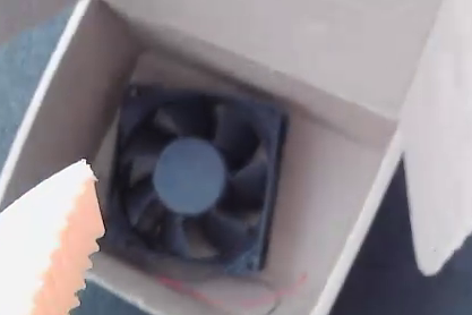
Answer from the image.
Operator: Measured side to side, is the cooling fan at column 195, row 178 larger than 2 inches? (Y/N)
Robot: Y
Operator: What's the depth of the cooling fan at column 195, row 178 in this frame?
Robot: Estimated at 32.5 centimetres.
